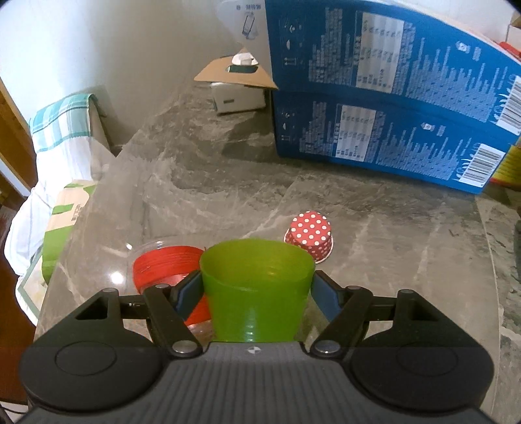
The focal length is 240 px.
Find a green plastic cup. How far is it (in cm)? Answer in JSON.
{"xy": [272, 308], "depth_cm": 10.9}
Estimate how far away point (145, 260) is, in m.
0.171
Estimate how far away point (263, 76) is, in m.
0.233
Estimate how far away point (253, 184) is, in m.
0.291
